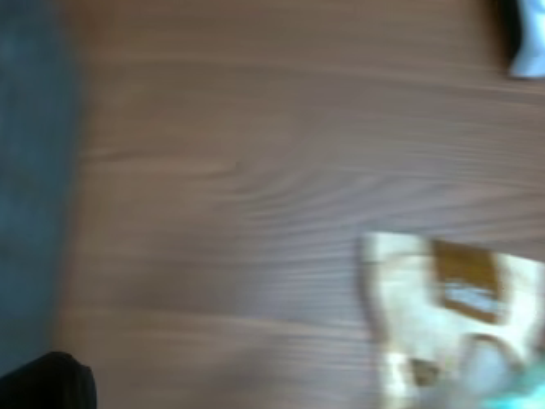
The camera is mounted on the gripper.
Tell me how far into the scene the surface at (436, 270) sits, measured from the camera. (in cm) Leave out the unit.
39.1

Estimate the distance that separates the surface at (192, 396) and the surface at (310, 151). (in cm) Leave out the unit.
21.0

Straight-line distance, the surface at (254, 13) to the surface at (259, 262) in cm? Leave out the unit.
22.0

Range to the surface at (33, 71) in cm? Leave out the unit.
31.6

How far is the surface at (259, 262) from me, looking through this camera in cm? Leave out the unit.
42.4

